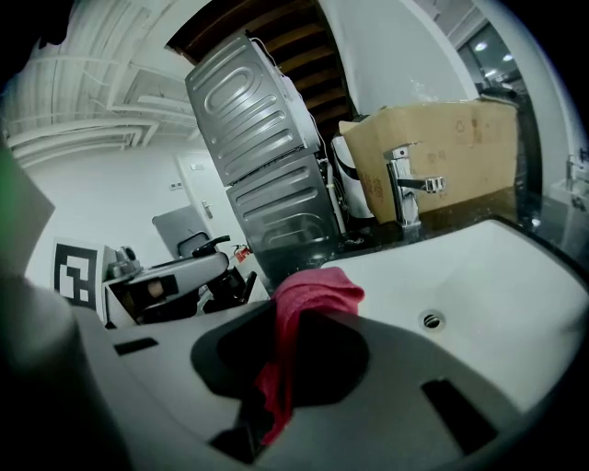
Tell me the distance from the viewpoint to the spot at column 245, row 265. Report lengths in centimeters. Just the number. 43.3
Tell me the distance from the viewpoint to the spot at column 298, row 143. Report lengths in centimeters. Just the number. 51.2
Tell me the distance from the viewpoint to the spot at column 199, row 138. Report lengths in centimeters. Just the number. 201.5
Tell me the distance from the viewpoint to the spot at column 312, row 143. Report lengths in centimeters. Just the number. 54.8
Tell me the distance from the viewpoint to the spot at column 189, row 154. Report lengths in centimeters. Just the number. 191.5
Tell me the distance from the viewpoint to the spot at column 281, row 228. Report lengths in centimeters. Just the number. 70.1
